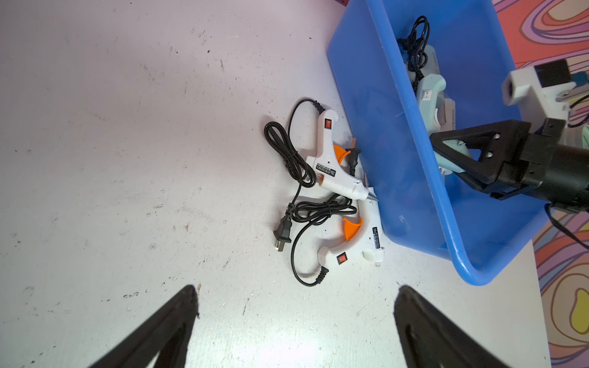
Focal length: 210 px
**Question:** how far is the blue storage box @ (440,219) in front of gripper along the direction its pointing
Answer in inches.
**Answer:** 4.7

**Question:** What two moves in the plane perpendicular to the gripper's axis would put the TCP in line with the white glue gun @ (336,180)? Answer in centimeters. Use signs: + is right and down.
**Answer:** (+5.6, +4.1)

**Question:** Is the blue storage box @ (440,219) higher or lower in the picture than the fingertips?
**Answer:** higher

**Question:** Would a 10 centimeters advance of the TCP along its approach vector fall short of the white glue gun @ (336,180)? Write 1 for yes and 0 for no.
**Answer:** 1

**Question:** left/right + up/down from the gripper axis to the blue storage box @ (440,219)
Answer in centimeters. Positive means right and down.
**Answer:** (+15.7, +4.7)

